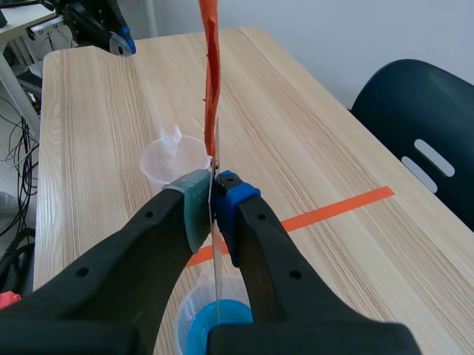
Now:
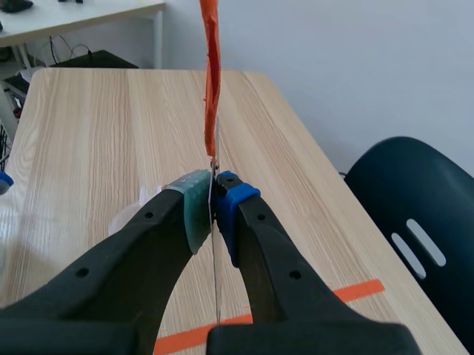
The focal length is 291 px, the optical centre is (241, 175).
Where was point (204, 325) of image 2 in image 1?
hidden
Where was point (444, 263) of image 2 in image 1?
[452, 174]
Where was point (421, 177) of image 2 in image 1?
[422, 93]
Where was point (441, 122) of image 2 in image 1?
[442, 44]
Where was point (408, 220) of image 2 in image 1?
[416, 140]
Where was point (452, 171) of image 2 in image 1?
[452, 82]
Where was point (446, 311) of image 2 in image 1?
[459, 216]
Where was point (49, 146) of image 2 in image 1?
[72, 115]
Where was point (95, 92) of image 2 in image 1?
[103, 65]
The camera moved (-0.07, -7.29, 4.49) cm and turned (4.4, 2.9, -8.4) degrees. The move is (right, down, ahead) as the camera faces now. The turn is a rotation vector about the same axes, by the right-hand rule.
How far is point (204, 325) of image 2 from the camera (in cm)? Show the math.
Match in image 1: hidden, so can't triangulate
Depth ≈ 36.0 cm
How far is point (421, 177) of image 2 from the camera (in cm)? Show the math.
Match in image 1: (422, 93)
Lens distortion: small
Corrected for the turn = (422, 93) rotated by (-4.4, -2.9, 8.4) degrees = (408, 143)
Disparity in y = 143 - 177 = -34 px
Pixels from centre = 143 - 175 = -32 px
Depth = (focal length × move down - pixels from centre × move ahead) / disparity = (291 × (-7.29) - (-32) × 4.49) / (-34) = (-2121.39 - (-143.68)) / (-34) = -1977.71 / (-34) = 58.2 cm
